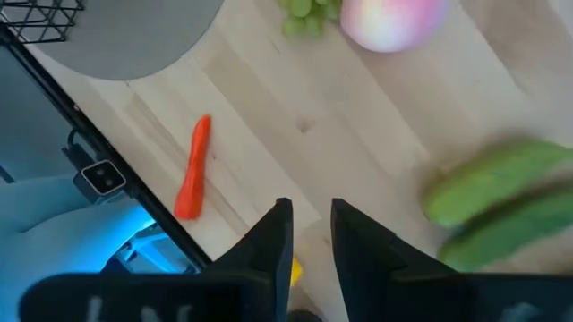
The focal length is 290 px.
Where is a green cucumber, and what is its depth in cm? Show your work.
Pixel: (488, 180)
Endpoints: (485, 156), (507, 197)
Size in the image = √((507 - 485)² + (197 - 156)²) = 47 px
Real size ≈ 4.2 cm
Depth = focal length · real size / size in the image = 290 · 4.2 / 47 = 25.9 cm
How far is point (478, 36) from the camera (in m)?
0.253
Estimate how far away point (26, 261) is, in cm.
58.2
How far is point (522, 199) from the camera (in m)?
0.269
